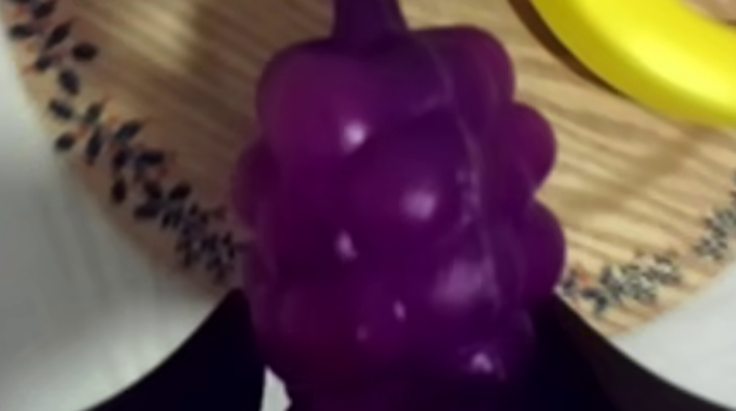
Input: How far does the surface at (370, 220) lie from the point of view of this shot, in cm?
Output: 10.3 centimetres
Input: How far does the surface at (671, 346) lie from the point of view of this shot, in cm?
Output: 26.0 centimetres
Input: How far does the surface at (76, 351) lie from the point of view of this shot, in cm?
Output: 23.4 centimetres
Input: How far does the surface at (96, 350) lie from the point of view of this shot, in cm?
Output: 23.4 centimetres
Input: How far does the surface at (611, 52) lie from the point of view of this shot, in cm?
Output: 17.9 centimetres
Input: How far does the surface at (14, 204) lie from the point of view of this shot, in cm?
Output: 21.2 centimetres
